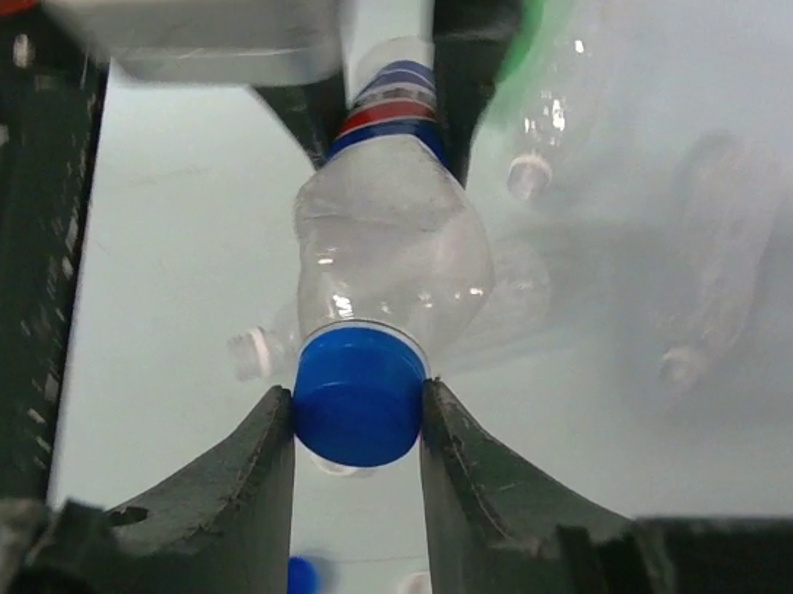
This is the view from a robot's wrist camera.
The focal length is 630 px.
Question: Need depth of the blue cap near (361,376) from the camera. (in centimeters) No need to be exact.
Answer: 13

